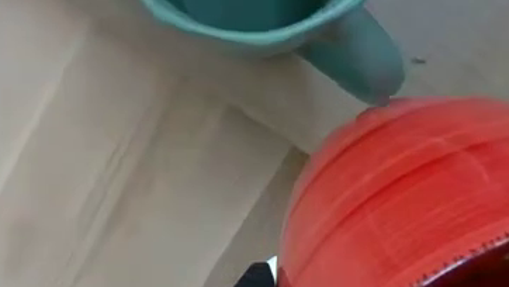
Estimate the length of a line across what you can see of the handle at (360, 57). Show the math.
Real span ≈ 3.2 cm
Endpoints: (336, 82), (386, 32)
Span in the image = √((386 - 336)² + (82 - 32)²) = 71 px
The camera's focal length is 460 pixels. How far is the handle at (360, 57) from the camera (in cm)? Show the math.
Depth = focal length × real span / span in the image = 460 × 3.2 / 71 = 20.7 cm
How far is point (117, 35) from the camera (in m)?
0.257
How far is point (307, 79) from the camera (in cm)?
22.4
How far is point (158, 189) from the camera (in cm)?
27.3
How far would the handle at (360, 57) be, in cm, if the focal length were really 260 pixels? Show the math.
Depth = focal length × real span / span in the image = 260 × 3.2 / 71 = 11.7 cm
